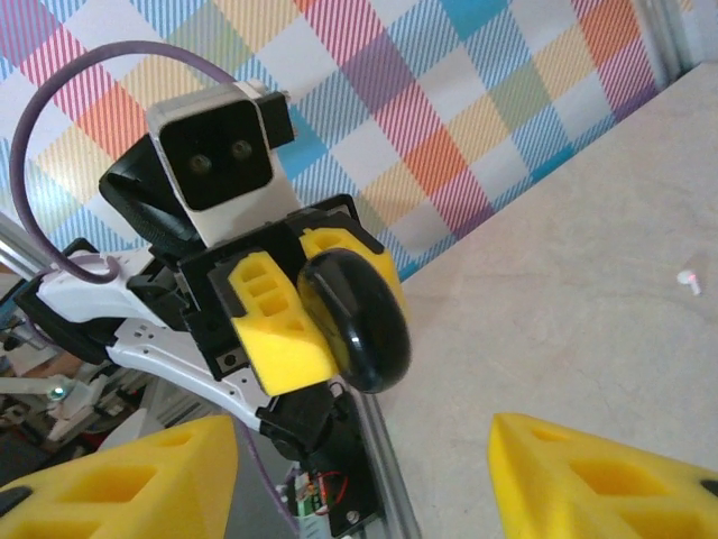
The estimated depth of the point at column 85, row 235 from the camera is 694 millimetres.
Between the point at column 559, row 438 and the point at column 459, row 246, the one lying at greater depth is the point at column 459, row 246.
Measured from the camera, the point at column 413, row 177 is 757 millimetres away.
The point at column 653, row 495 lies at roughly 61 millimetres from the camera.
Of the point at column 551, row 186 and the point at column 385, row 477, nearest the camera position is the point at column 385, row 477.
